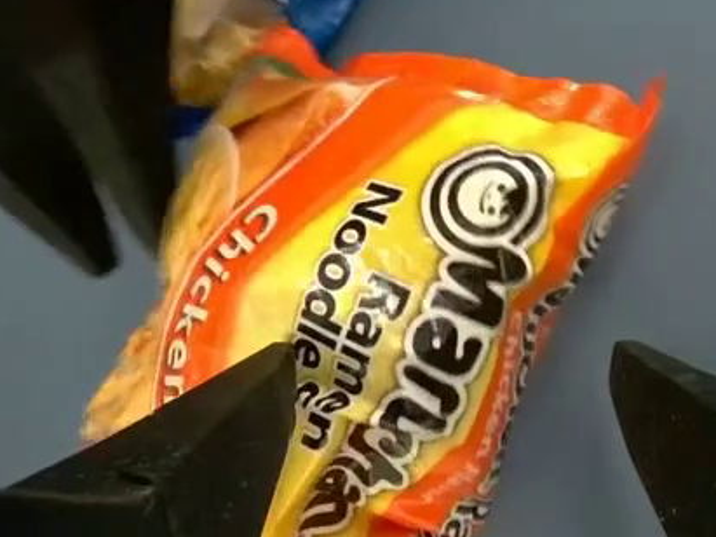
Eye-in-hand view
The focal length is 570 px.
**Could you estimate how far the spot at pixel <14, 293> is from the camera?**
approx. 26.3 centimetres

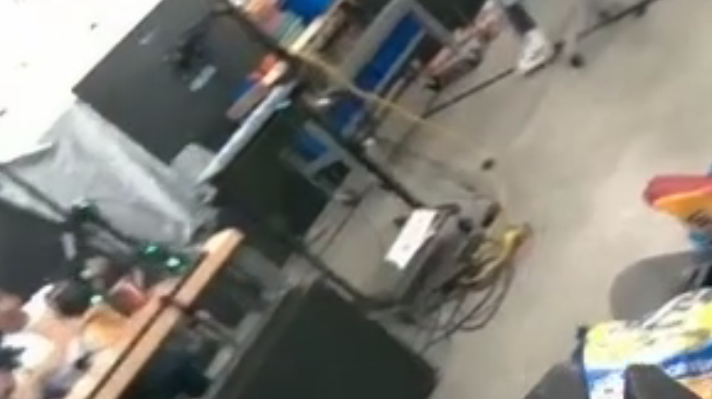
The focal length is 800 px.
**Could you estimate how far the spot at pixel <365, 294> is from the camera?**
approx. 362.8 centimetres

